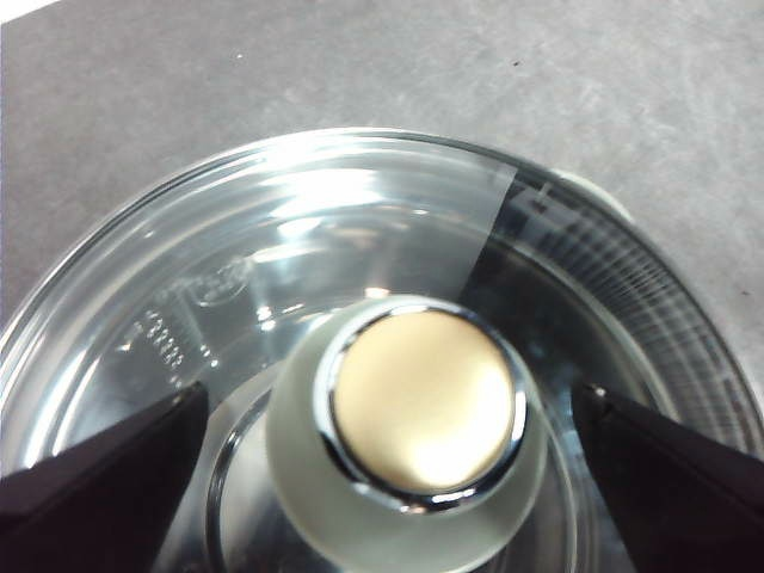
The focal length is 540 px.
How far is the knob at (419, 419) from the end effector fingertips?
Answer: 16 mm.
